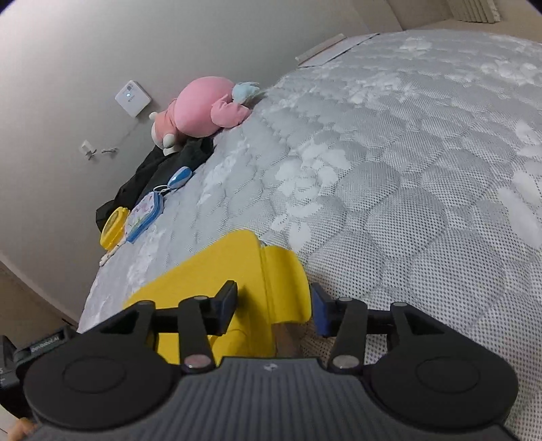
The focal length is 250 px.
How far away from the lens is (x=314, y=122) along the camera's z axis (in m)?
0.442

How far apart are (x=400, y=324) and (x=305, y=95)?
650mm

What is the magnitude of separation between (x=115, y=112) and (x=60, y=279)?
4.611ft

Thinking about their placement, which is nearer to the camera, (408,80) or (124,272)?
(408,80)

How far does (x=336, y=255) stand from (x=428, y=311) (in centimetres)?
9.8

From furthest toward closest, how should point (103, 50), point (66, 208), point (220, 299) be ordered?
point (66, 208), point (103, 50), point (220, 299)

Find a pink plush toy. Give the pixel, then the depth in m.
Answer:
(203,105), 0.793 m

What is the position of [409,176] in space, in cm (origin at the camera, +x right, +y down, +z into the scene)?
(14.0, -5.2, 22.3)

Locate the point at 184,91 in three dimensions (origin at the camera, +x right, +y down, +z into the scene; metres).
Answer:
(-0.338, -0.533, 0.837)

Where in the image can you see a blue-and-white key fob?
(179, 178)

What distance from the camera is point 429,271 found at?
0.156 meters

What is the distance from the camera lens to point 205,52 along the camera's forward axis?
36.37 inches

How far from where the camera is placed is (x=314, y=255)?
237 mm

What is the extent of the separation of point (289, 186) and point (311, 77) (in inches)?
22.36

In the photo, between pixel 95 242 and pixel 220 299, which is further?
pixel 95 242

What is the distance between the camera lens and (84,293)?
1573mm

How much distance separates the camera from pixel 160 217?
63.2cm

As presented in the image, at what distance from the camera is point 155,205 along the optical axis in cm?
64.1

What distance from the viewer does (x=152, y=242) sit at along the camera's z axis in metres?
0.543

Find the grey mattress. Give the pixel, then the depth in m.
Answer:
(407, 170), 0.231 m

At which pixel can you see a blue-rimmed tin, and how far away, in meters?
(145, 216), 0.636 meters
